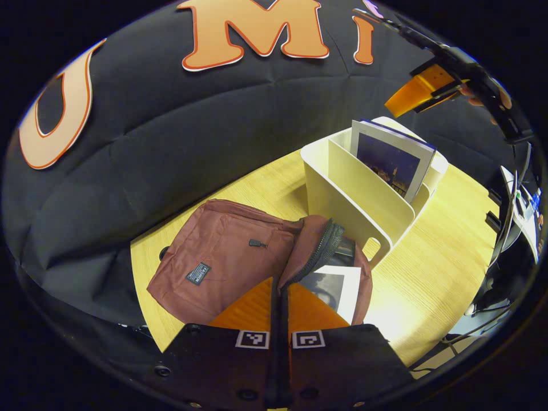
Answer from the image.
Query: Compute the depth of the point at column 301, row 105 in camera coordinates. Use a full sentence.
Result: The point at column 301, row 105 is at a depth of 45.6 centimetres.
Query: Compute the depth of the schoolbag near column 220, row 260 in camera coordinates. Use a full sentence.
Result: The schoolbag near column 220, row 260 is at a depth of 33.3 centimetres.
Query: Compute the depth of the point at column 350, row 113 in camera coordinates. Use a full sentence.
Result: The point at column 350, row 113 is at a depth of 60.2 centimetres.
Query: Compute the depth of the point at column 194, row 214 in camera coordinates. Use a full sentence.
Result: The point at column 194, row 214 is at a depth of 37.6 centimetres.
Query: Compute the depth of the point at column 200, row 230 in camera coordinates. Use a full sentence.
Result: The point at column 200, row 230 is at a depth of 36.3 centimetres.
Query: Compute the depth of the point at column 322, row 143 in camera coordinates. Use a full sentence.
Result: The point at column 322, row 143 is at a depth of 35.7 centimetres.
